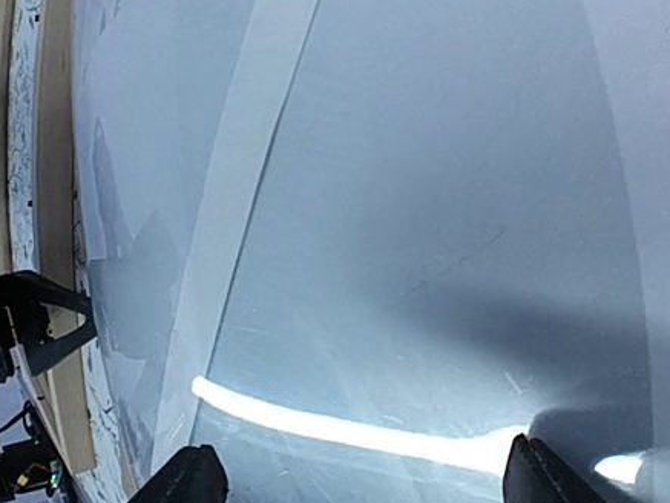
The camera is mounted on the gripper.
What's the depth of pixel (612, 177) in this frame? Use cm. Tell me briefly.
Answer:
Looking through the camera, pixel (612, 177) is about 7.9 cm away.
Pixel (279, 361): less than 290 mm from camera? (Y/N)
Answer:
Y
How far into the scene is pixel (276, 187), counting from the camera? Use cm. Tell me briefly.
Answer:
The camera is separated from pixel (276, 187) by 14.5 cm.
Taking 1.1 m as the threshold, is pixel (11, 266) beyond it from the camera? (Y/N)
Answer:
N
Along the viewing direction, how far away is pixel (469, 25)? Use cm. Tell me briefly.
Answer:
Pixel (469, 25) is at a depth of 9.3 cm.
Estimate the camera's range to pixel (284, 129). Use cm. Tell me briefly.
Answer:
In this image, the depth of pixel (284, 129) is roughly 13.9 cm.
